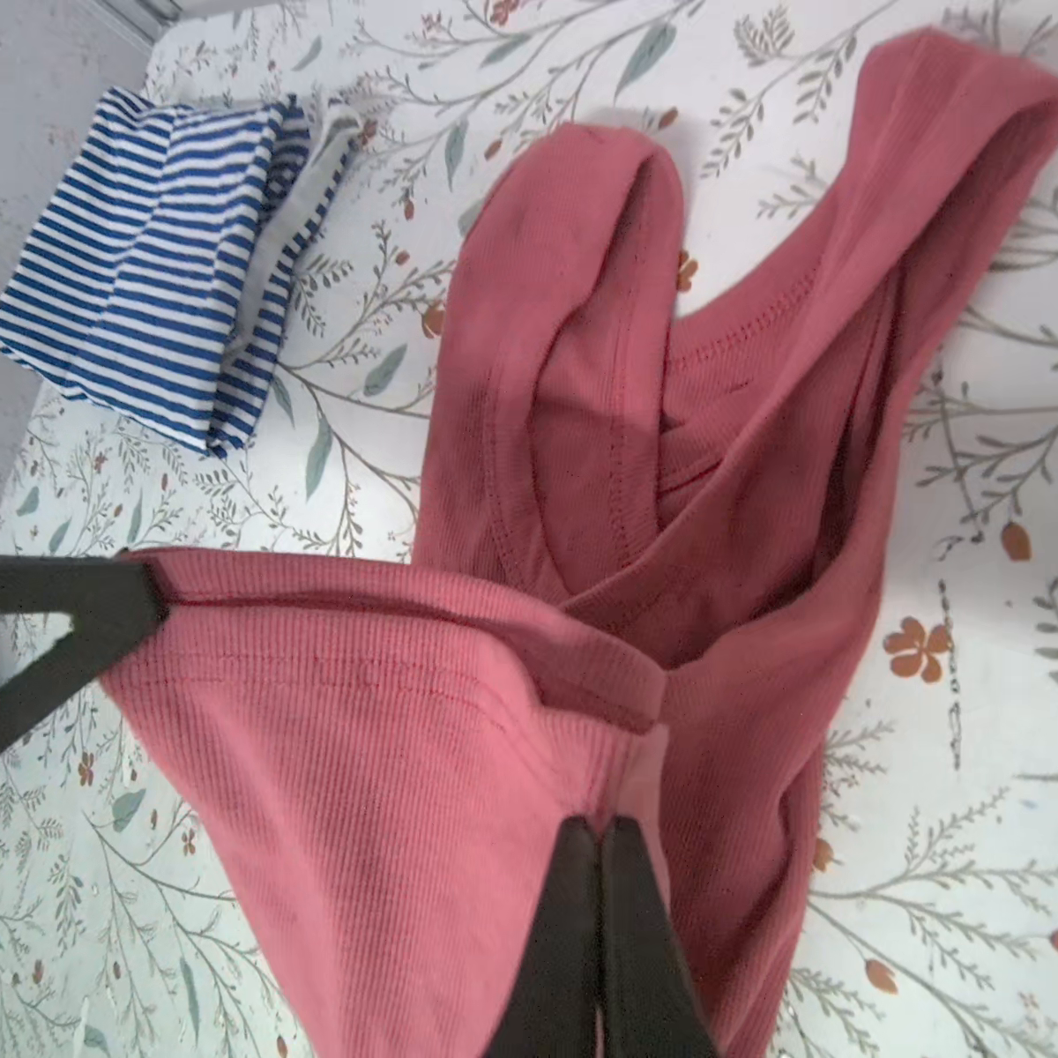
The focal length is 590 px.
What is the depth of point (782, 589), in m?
0.179
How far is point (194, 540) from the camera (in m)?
0.335
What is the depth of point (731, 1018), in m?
0.159
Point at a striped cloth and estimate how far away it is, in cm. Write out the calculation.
Location: (145, 299)
Edges: (109, 407), (213, 111)
Size in the image = √((213 − 109)² + (407 − 111)²) = 314 px
True size ≈ 16.8 cm
Distance from the camera = focal length × true size ÷ size in the image = 590 × 16.8 ÷ 314 = 31.6 cm
